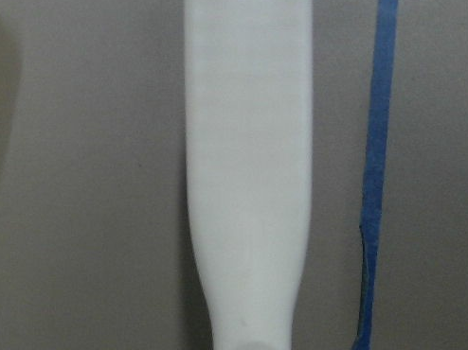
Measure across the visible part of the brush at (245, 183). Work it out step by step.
Real size ≈ 3.8 cm
Opposite edges: (187, 183), (311, 183)
Apparent size = 311 - 187 = 124 px
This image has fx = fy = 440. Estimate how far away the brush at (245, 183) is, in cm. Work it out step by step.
Distance from the camera = focal length * real size / apparent size = 440 * 3.8 / 124 = 13.5 cm
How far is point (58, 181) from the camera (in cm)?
25.8
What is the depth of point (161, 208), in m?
0.245
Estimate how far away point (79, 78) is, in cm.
25.9
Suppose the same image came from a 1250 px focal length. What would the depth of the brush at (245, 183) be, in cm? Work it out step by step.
Distance from the camera = focal length * real size / apparent size = 1250 * 3.8 / 124 = 38.3 cm
